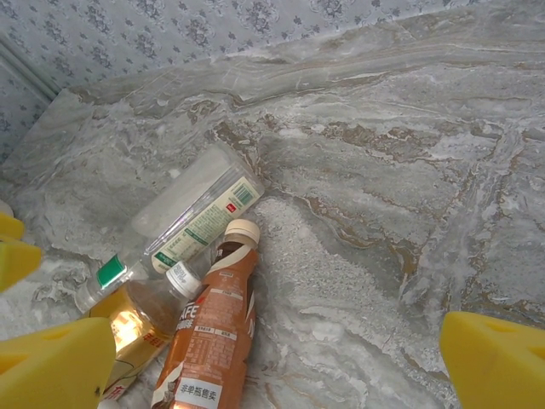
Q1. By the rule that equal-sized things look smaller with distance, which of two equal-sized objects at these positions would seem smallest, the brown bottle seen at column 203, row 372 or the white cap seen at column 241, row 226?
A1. the white cap

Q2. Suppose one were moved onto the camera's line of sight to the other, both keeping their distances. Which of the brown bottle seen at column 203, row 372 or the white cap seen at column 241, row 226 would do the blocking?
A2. the brown bottle

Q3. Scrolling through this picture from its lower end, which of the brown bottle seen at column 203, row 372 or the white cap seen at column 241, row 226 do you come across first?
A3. the brown bottle

